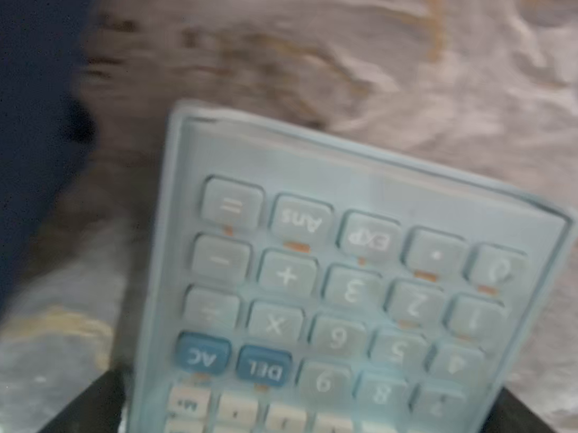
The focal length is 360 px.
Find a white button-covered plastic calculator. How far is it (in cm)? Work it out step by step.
Pixel: (354, 270)
Endpoints: (147, 306), (513, 357)
Span in the image = sqrt((513 - 147)^2 + (357 - 306)^2) = 370 px
True span ≈ 7.7 cm
Distance from the camera = focal length * true span / span in the image = 360 * 7.7 / 370 = 7.5 cm
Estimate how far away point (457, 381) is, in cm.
7.7
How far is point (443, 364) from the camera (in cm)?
7.6
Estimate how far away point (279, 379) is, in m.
0.08
